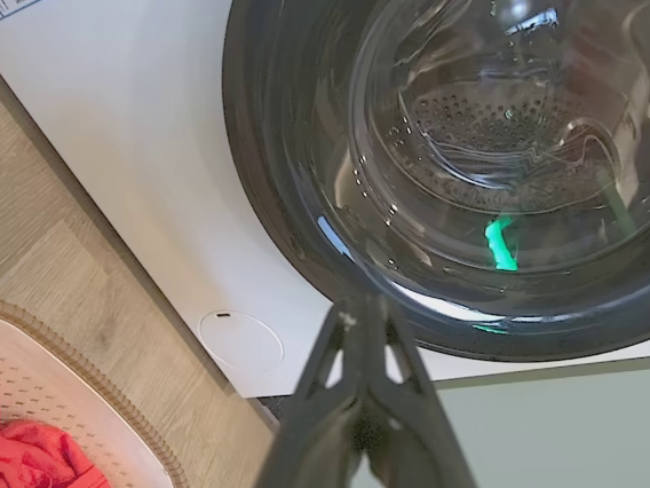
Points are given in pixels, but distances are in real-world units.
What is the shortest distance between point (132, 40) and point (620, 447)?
0.757 metres

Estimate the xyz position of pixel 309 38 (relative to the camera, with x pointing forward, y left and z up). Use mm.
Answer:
(440, 11, 161)

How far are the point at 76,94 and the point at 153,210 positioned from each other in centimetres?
13.8

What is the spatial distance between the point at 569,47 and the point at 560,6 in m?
0.034

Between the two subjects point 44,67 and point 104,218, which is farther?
point 104,218

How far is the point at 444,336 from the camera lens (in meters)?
0.571

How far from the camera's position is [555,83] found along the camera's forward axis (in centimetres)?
44.5

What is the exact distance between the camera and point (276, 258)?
24.22 inches

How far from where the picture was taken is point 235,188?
0.570m

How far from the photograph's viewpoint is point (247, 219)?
0.592 m

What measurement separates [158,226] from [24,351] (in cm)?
24.2

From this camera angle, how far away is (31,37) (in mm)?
530

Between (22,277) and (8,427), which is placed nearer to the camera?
(8,427)

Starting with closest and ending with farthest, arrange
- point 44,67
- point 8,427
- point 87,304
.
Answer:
point 8,427, point 44,67, point 87,304

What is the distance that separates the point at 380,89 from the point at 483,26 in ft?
0.325

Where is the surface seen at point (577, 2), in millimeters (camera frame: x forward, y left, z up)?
(401, -190, 182)

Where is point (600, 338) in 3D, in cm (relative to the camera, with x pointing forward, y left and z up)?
(52.4, -27.0, -9.3)

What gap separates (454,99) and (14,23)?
1.326 ft

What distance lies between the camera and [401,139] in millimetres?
506

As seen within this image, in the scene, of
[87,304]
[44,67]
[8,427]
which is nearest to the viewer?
[8,427]

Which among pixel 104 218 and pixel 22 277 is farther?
pixel 104 218

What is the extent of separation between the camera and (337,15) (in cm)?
42.9

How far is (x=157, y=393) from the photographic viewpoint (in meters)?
0.709
